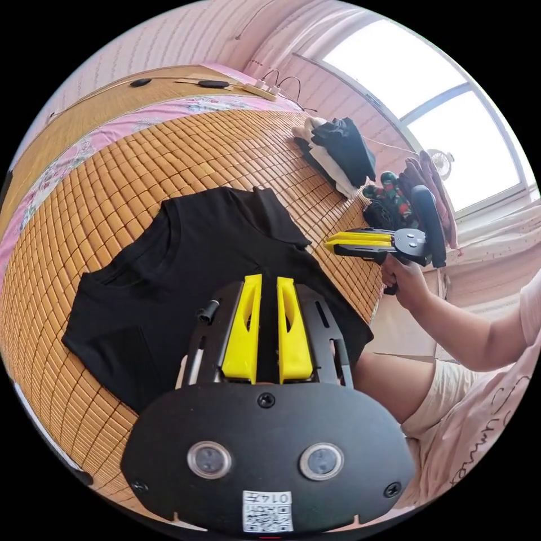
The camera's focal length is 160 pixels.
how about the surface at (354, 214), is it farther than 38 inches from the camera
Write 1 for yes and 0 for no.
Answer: 0
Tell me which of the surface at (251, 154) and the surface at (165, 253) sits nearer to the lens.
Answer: The surface at (165, 253).
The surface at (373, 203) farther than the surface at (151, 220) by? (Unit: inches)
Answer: 12.6 inches.
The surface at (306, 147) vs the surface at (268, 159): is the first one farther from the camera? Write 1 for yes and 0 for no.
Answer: 1
